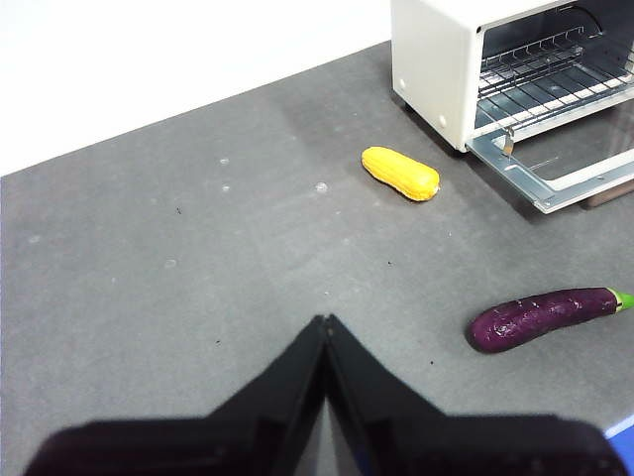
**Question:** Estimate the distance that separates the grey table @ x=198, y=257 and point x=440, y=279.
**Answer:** Roughly 30.7 cm in a straight line.

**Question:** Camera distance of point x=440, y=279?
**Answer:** Its depth is about 51.0 cm.

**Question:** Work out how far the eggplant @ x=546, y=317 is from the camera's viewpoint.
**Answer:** It's 42.3 cm away.

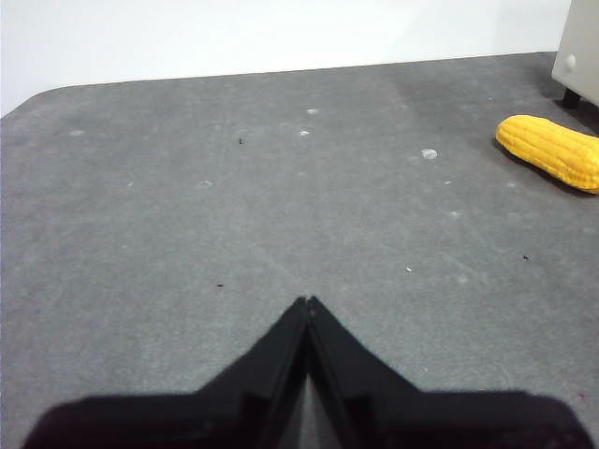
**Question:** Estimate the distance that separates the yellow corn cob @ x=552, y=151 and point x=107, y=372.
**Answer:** Roughly 38.4 cm in a straight line.

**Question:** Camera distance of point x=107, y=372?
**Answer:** Its depth is about 24.1 cm.

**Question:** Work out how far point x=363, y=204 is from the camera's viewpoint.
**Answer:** It's 37.2 cm away.

